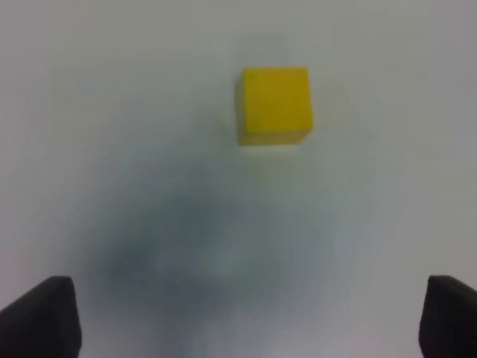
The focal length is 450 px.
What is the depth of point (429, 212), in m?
0.292
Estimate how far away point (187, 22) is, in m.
0.287
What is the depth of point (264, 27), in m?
0.293
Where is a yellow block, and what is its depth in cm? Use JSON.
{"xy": [273, 104], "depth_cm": 24.9}
